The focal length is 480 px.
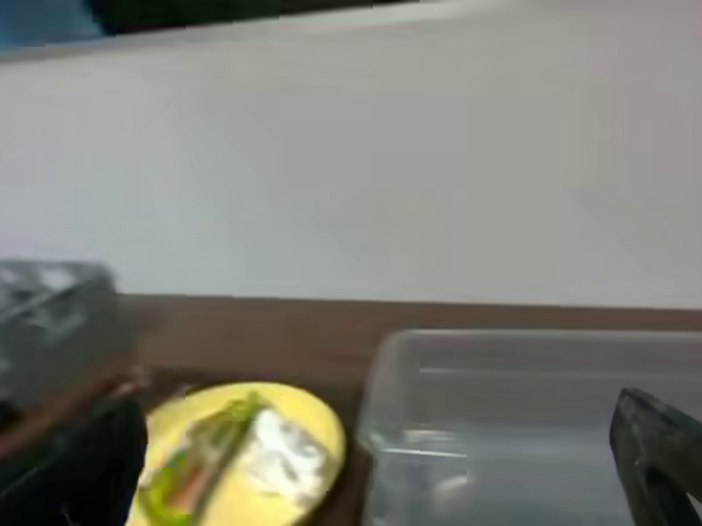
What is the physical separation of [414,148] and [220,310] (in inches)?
13.77

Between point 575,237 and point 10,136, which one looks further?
point 10,136

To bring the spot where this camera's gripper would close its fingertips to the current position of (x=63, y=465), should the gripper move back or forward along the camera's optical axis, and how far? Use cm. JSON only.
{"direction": "back", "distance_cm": 2.1}

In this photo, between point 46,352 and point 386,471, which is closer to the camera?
point 386,471

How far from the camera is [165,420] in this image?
16.79 inches

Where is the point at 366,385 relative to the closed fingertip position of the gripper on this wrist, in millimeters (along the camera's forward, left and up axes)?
(380, -13, -88)

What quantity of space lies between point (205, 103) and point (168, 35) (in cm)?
10.6

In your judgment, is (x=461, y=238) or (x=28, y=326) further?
(x=461, y=238)

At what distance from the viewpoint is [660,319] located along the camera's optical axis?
54.6 centimetres

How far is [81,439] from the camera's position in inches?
3.07

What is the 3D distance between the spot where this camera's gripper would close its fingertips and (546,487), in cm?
28.7

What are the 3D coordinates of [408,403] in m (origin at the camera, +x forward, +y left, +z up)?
(0.371, -0.046, -0.111)

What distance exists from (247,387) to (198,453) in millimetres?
92

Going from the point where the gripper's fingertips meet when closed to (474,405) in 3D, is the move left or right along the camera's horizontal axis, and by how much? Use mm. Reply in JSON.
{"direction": "right", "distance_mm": 94}

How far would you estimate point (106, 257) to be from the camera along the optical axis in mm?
758

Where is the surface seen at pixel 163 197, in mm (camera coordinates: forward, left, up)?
(693, 270, 94)

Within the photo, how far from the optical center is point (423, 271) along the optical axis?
24.91 inches

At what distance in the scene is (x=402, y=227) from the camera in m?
0.619

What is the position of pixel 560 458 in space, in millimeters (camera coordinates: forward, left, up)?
(344, -156, -145)

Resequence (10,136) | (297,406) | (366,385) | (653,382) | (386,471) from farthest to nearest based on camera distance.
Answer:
(10,136) → (366,385) → (297,406) → (653,382) → (386,471)

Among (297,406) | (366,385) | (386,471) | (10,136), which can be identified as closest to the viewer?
(386,471)

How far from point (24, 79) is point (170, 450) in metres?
0.595

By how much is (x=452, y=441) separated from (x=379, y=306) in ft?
0.965

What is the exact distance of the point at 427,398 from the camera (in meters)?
0.371

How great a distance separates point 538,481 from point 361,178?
403mm

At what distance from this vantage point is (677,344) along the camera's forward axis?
0.323m

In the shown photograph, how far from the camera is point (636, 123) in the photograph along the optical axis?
0.510 metres
